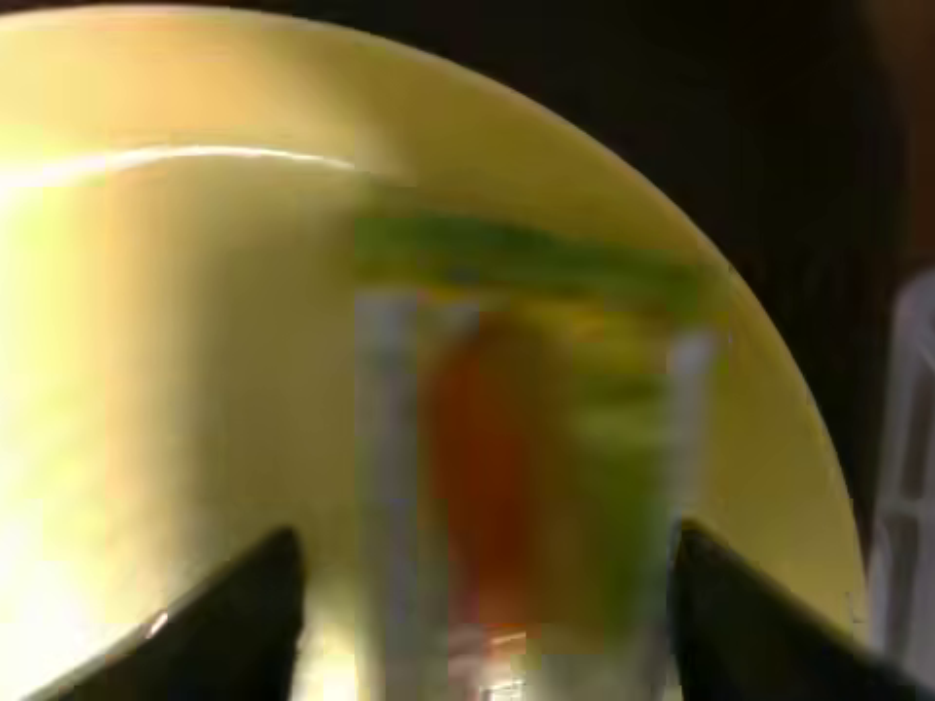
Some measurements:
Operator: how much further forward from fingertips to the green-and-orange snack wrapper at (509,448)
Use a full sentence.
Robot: To be level with the green-and-orange snack wrapper at (509,448), the gripper must still advance 1.2 cm.
